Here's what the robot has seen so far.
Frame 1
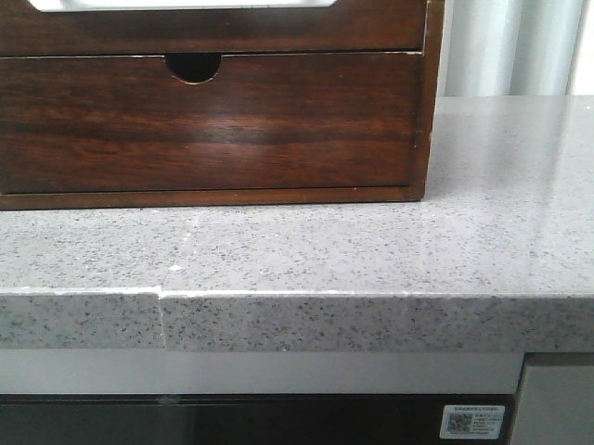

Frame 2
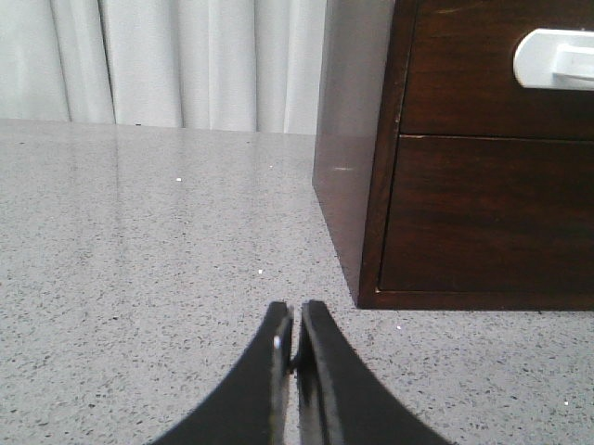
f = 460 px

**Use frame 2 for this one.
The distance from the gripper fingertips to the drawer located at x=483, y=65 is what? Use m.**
Approximately 0.193 m.

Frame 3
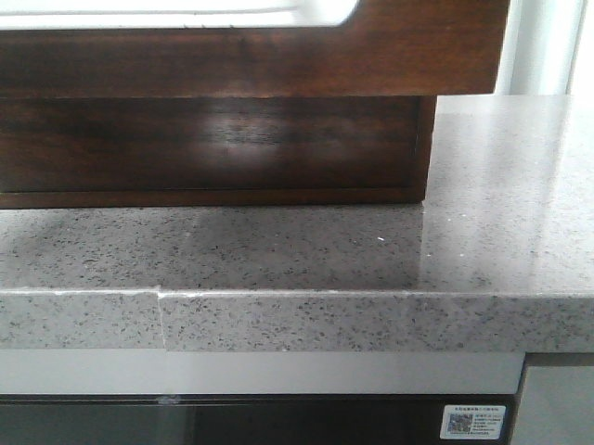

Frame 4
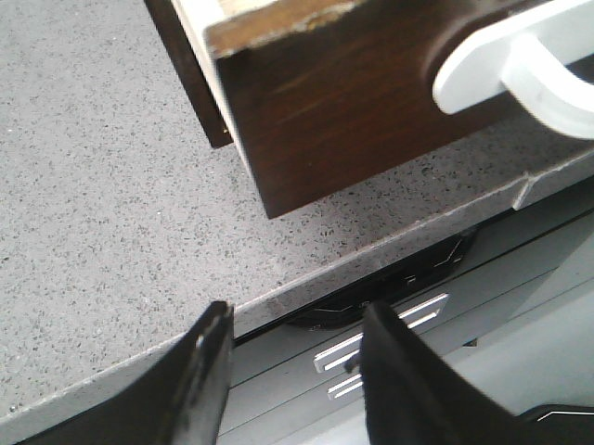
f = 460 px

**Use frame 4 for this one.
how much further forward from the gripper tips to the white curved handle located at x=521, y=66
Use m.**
Looks like 0.022 m.

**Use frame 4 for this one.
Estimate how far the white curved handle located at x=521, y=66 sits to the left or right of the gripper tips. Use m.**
For the white curved handle located at x=521, y=66: 0.057 m right.

